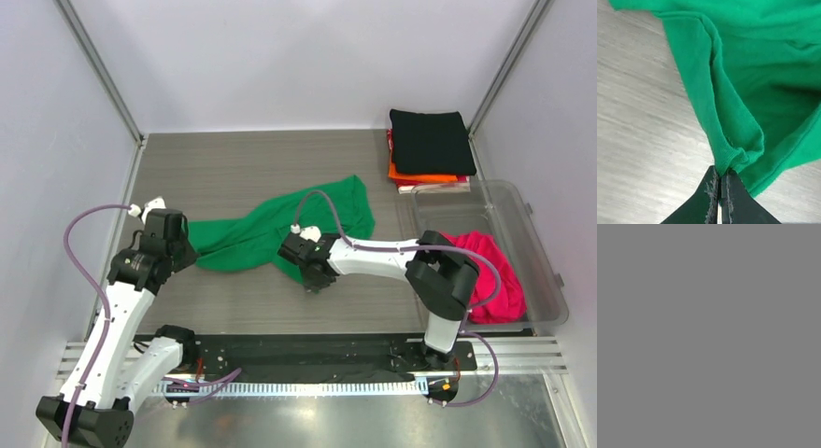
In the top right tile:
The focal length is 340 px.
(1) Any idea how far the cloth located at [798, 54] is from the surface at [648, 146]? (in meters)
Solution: ~0.16 meters
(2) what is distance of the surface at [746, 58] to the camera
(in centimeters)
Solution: ~29 centimeters
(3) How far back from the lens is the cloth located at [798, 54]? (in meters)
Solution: ~0.30 meters
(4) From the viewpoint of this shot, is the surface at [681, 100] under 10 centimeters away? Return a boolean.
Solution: false
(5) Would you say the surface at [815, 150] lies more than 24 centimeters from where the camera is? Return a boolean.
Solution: true
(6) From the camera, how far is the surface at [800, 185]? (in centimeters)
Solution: ~32 centimeters
